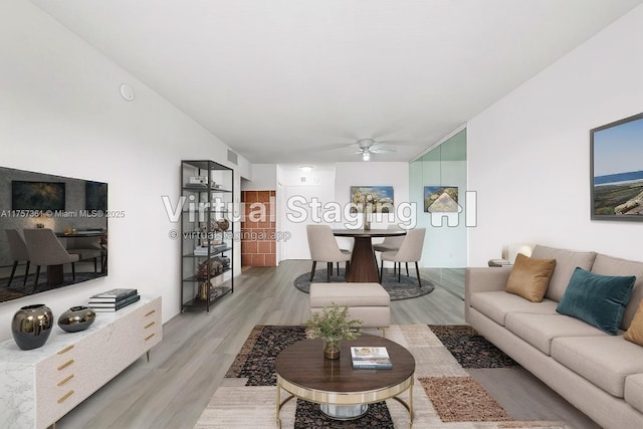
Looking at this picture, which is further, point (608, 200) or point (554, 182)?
point (554, 182)

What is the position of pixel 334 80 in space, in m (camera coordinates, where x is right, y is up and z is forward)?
(0.12, 1.30, 3.18)

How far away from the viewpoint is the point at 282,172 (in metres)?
8.93

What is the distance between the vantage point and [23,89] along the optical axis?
201 cm

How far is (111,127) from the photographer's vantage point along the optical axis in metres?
2.81

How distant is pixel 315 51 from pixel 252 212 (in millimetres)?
5739

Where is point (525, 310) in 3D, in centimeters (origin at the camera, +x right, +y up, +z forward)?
(157, -74, 250)

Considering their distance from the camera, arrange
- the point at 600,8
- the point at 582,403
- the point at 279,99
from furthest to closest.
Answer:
the point at 279,99, the point at 600,8, the point at 582,403

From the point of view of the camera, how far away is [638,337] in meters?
1.81

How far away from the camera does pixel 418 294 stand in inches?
195

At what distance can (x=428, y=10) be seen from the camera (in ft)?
6.91

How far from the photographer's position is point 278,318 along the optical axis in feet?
12.6

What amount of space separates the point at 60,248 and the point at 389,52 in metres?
2.82

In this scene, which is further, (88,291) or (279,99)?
(279,99)

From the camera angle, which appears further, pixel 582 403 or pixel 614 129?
pixel 614 129

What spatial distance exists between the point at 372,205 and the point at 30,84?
611 centimetres

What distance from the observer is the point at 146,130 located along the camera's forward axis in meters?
3.36

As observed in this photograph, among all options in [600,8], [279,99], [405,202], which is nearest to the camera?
[600,8]

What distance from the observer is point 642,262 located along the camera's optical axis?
2.10 metres

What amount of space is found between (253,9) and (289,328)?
9.53 feet

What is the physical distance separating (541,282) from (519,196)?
3.61ft

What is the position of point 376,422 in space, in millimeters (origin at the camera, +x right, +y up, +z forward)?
(318, -1209, 1892)

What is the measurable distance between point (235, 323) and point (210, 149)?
2.80m
